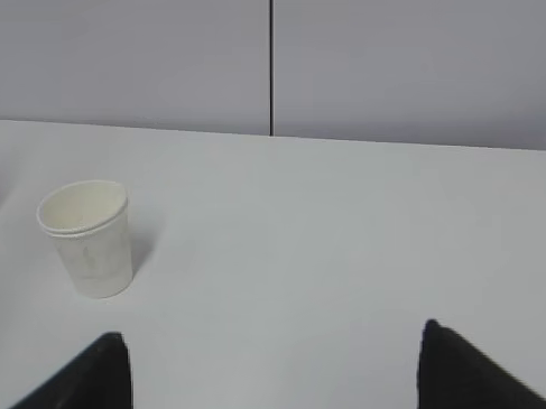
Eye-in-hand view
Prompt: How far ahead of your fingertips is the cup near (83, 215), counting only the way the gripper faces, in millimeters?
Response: 376 mm forward.

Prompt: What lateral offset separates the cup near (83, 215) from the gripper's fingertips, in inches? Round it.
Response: 7 in to the left or so.

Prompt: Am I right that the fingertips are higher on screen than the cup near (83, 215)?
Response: No.

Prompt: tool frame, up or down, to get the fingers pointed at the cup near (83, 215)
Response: Move the gripper down.

